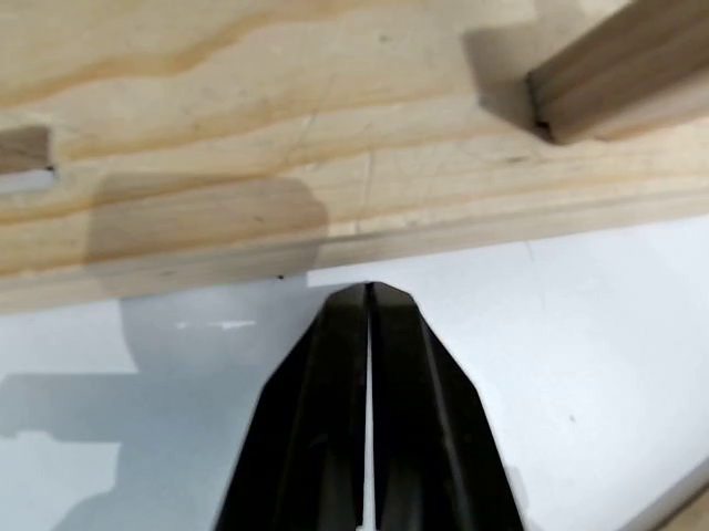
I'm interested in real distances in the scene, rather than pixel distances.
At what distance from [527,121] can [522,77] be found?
11 millimetres

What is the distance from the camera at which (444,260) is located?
0.102 metres

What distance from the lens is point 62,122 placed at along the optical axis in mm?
76

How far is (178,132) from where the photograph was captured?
77 millimetres

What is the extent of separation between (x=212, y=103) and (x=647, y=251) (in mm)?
134

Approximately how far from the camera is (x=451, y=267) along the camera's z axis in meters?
0.102

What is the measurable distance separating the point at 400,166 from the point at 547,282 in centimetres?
6.1

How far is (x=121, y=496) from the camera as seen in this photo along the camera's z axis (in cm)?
8.5

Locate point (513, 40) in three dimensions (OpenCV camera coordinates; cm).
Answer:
(3.7, -5.9, 8.2)

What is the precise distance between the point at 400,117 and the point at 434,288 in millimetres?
48

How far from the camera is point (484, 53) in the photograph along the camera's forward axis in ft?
0.269

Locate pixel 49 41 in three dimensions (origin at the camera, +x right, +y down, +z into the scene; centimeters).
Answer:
(-7.3, -5.6, 7.7)

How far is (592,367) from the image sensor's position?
100 mm

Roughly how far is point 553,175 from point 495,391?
60 millimetres

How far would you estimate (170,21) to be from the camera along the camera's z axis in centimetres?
7.9

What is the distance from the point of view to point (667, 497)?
0.093 m

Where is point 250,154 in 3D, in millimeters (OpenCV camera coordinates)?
(-26, -29, 78)

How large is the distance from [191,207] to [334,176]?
33 mm

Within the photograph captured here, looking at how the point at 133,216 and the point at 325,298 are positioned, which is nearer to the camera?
the point at 133,216
